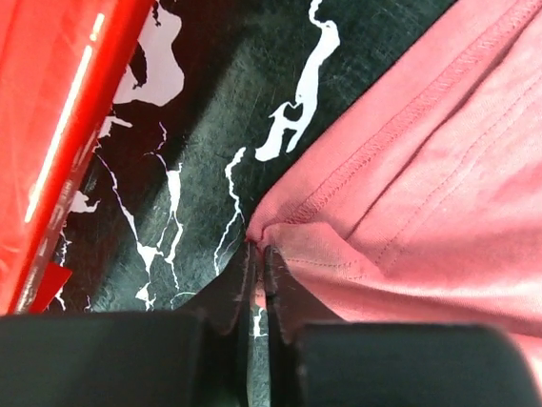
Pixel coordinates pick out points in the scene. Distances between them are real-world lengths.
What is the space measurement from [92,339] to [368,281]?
131 mm

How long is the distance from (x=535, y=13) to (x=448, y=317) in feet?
0.378

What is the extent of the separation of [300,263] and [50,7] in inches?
4.63

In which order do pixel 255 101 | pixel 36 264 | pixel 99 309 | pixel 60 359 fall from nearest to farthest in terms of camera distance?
1. pixel 60 359
2. pixel 36 264
3. pixel 255 101
4. pixel 99 309

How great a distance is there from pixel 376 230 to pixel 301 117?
0.174 ft

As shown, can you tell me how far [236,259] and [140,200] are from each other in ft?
0.153

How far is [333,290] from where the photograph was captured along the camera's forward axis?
15.1 centimetres

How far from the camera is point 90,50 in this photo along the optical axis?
0.053 metres

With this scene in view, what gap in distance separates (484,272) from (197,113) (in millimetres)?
126

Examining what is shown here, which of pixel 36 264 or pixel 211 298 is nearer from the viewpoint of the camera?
pixel 36 264

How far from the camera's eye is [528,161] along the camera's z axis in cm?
13.7

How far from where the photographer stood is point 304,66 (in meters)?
0.129

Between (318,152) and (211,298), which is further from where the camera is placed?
(318,152)

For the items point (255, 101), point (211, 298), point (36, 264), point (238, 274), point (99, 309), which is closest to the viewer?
point (36, 264)

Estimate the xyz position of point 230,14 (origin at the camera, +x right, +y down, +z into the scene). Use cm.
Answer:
(-1.3, -6.2, 12.2)

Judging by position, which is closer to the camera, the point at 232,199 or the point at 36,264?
the point at 36,264

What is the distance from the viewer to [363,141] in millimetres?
137

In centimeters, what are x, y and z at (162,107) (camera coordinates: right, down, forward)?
(-3.8, -3.4, 13.1)

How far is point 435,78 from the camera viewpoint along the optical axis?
5.17 inches

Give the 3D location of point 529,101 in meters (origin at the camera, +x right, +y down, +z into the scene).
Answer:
(0.091, -0.036, 0.131)

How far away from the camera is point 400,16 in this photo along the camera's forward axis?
0.125 meters

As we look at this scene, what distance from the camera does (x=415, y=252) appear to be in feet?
0.488

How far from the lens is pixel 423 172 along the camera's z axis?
5.52 inches
